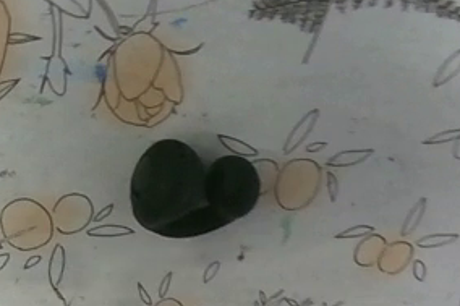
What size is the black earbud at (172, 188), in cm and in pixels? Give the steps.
Real size: about 2.6 cm
Endpoints: (131, 178), (250, 209)
Size in pixels = sqrt((250 - 131)^2 + (209 - 178)^2) = 123 px
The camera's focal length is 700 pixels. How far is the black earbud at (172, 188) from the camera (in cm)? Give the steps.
Depth = focal length * real size / size in pixels = 700 * 2.6 / 123 = 14.8 cm
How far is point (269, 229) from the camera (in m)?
0.163
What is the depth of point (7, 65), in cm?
13.3
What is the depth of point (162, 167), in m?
0.143
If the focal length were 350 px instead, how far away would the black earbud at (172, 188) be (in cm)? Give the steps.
Depth = focal length * real size / size in pixels = 350 * 2.6 / 123 = 7.4 cm
